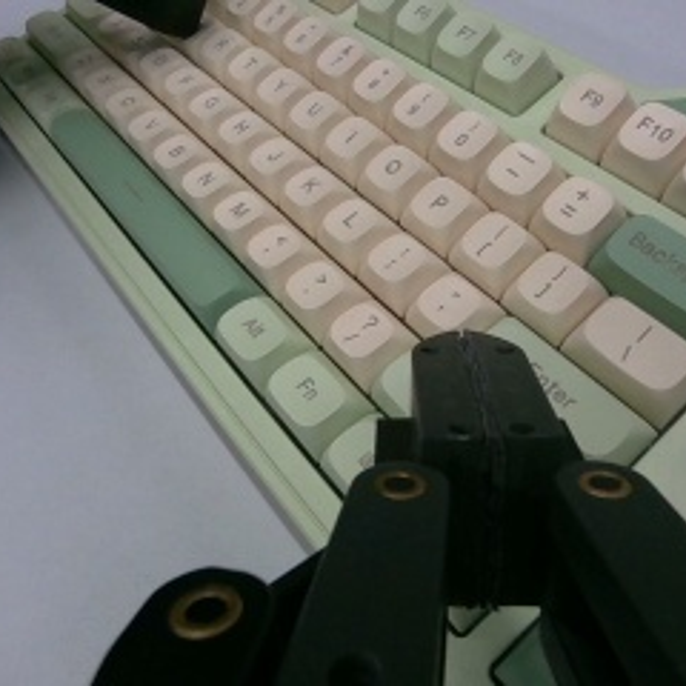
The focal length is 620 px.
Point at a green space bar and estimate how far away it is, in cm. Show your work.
Location: (184, 250)
Endpoints: (125, 233), (172, 195)
Size in pixels = √((172 - 125)² + (233 - 195)²) = 60 px
Real size ≈ 1.7 cm
Depth = focal length · real size / size in pixels = 620 · 1.7 / 60 = 17.6 cm
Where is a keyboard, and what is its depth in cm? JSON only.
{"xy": [353, 178], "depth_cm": 17.5}
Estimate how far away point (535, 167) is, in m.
0.153
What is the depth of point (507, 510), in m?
0.075
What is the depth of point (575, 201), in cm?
14.6
